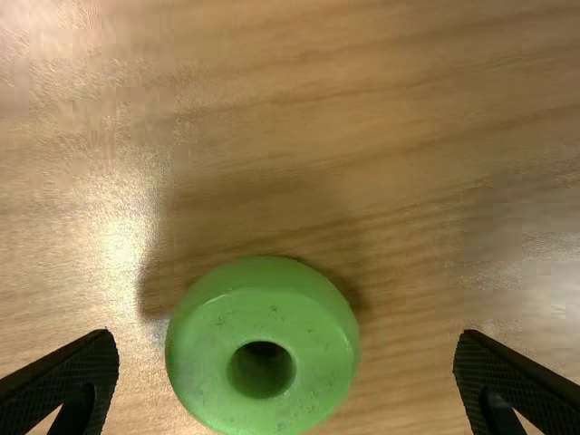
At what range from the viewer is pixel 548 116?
0.094 metres

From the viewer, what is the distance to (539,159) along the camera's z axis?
0.097 meters

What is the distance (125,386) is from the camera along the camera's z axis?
114mm

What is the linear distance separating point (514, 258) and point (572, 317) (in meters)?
0.031

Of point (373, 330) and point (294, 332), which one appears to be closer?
point (294, 332)

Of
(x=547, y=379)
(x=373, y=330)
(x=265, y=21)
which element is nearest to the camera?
(x=547, y=379)

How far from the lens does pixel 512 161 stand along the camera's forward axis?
3.82 inches

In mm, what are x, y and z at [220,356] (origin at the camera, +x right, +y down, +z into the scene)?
(-16, 35, 88)

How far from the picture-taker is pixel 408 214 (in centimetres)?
10.0

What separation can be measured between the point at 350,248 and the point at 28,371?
3.16 inches

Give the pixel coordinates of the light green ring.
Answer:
[314,362]

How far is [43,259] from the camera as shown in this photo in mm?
102

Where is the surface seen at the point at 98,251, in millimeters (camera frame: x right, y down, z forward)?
(-54, 9, 101)

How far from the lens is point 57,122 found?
0.091m

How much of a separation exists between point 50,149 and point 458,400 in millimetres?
148

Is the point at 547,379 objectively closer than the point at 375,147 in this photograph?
Yes

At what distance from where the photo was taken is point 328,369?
0.090 meters

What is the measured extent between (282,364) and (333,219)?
4.3cm
